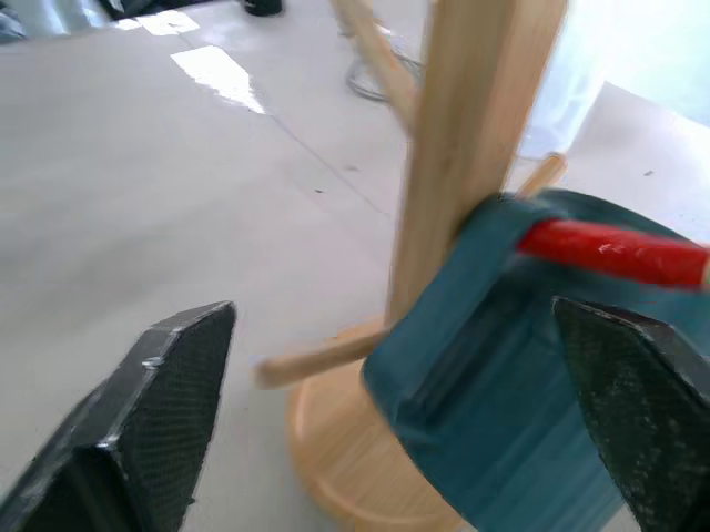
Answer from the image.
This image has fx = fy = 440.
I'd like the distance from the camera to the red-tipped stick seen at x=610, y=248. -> 9.8 cm
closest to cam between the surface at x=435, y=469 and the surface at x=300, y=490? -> The surface at x=435, y=469
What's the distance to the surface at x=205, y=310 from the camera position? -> 9.2 cm
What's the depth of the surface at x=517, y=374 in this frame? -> 12.4 cm
